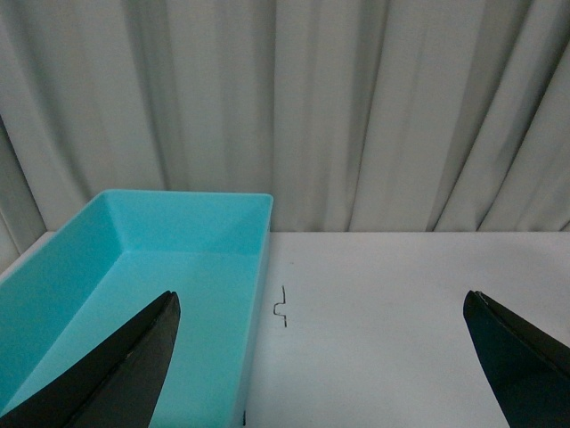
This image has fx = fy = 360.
Please tell me the depth of the grey curtain seen at (x=286, y=106) as seen from the camera. [cm] Number only.

47.1

Is pixel (x=280, y=365) nearer the camera than the empty turquoise bin seen at (x=134, y=295), or is it the reverse?

pixel (x=280, y=365)

Is pixel (x=289, y=391) further back in the scene than pixel (x=355, y=29)? Reply YES or NO.

NO.

Could you tell me how far apart pixel (x=335, y=89) and the grey curtain seen at (x=286, y=106) really are, in cm? Number only.

6.7

camera to pixel (x=103, y=64) distance pls
[cm] Number only.

43.0

How far is the empty turquoise bin seen at (x=134, y=295) away from pixel (x=355, y=29), in cm? Number only.

43.4

Compare the depth of pixel (x=335, y=89) and pixel (x=256, y=353). Which is farther?

pixel (x=335, y=89)

For this image, determine the depth of pixel (x=471, y=52). [cm] Number only.

42.9

